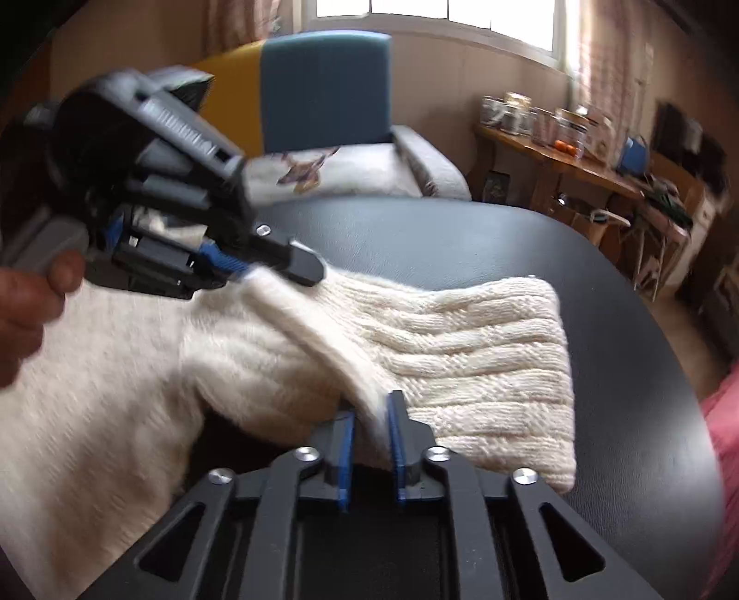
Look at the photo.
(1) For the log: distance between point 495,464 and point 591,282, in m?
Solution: I get 0.270 m.
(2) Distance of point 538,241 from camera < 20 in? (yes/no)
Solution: Yes
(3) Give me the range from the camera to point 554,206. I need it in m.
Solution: 0.702 m.
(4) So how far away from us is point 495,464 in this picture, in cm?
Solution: It's 10.1 cm away.
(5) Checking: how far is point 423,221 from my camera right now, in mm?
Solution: 310 mm from the camera.
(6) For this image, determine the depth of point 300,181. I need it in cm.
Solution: 57.8 cm.
